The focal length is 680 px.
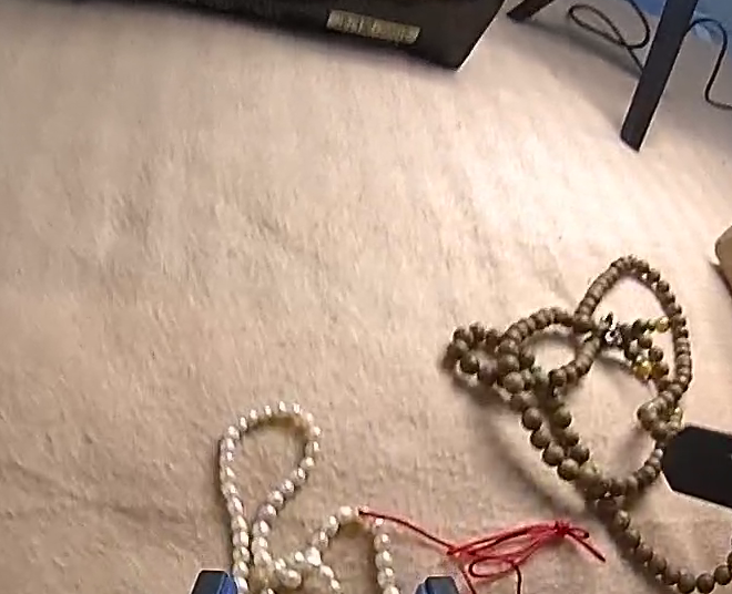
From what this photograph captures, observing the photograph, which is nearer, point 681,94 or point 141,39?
point 141,39

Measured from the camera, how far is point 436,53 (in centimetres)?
34.4

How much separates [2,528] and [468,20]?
306 millimetres

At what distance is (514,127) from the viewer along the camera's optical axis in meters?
0.33

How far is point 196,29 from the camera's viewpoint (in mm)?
298

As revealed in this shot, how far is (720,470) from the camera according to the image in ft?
0.51

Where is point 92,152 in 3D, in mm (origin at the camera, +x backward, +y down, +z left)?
(-226, -54, 95)

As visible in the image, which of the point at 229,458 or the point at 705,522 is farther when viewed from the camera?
the point at 705,522

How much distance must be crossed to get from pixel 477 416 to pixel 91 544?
4.76 inches

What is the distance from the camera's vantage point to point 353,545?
17.0cm

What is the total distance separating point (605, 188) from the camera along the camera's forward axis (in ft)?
1.08

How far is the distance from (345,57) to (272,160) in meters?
0.10

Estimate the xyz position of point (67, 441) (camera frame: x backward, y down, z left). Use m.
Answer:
(-0.160, 0.035, 0.076)

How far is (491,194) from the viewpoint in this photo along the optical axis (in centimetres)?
28.7

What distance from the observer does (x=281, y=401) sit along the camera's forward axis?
0.621 ft

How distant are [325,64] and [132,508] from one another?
0.23m

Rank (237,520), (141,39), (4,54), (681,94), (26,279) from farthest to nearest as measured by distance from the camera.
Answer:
(681,94)
(141,39)
(4,54)
(26,279)
(237,520)

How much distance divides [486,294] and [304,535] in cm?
11.7

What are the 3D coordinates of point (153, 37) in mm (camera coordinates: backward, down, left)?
(-284, -121, 92)

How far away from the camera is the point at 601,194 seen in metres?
0.33

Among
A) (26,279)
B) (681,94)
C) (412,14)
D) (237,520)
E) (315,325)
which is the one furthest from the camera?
(681,94)

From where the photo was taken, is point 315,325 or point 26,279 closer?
point 26,279

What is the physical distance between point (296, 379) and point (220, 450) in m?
0.03
